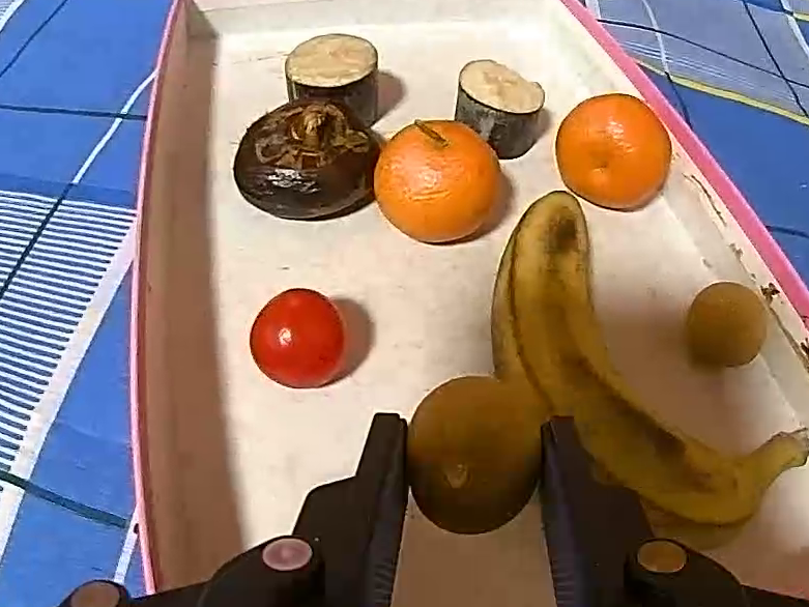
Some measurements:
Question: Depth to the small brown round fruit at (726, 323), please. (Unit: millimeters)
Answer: about 182 mm

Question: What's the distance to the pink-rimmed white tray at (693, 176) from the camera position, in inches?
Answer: about 8.9 in

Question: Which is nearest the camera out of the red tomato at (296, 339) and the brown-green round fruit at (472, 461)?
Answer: the brown-green round fruit

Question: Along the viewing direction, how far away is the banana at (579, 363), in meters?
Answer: about 0.153 m

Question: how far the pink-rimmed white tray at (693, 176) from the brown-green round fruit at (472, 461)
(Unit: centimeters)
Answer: about 15.9 cm

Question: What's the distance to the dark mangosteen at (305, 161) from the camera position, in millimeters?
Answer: about 193 mm

